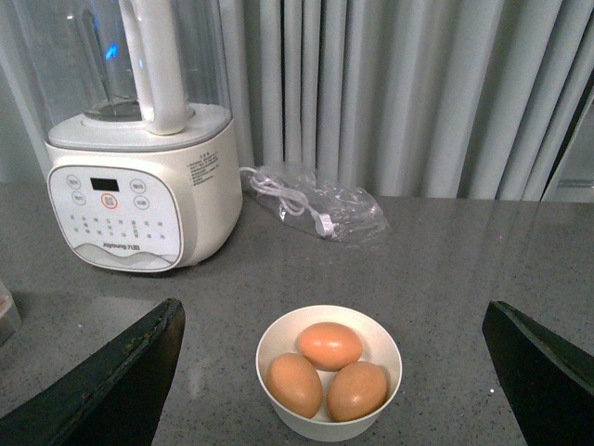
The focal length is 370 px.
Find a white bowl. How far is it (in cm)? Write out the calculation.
Location: (279, 339)
Endpoints: (283, 420), (368, 316)
Span in the image = sqrt((368 - 283)^2 + (420 - 316)^2) = 134 px
Physical span: about 11.6 cm
Distance from the camera = focal length * physical span / span in the image = 370 * 11.6 / 134 = 32.0 cm
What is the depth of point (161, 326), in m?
0.09
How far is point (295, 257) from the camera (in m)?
0.50
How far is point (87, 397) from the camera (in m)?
0.06
